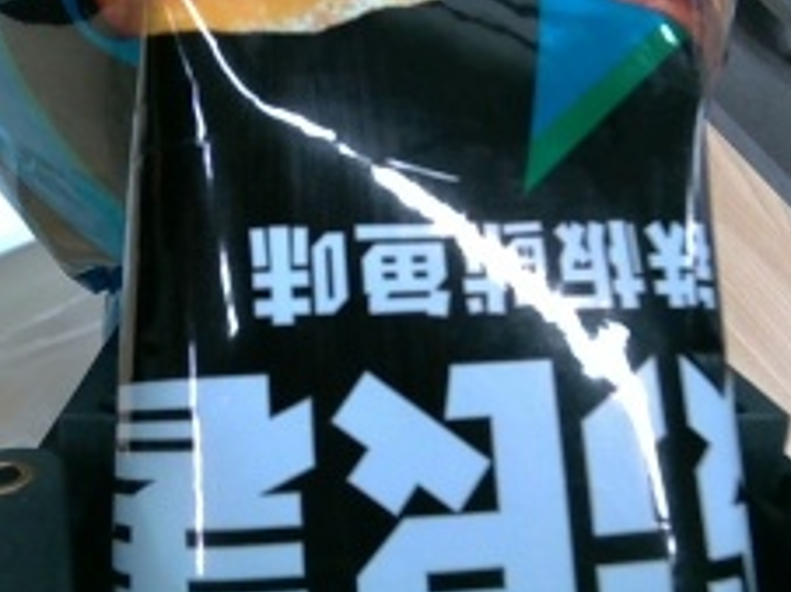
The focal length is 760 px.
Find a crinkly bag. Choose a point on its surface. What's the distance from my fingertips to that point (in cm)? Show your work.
Where the fingertips would meet: pixel (380, 334), depth ≈ 11.2 cm
Crinkly bag: pixel (432, 527), depth ≈ 6.0 cm
Forward = object depth − fingertip depth = 6.0 − 11.2 = -5.2 cm
Right of the fingertips ≈ 0.0 cm
Down from the fingertips ≈ 1.2 cm
Distance = √(forward² + right² + down²) = √((-5.2)² + 0.0² + 1.2²) = 5.3 cm
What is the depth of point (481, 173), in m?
0.064
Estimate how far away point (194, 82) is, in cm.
6.3
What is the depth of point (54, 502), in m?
0.068
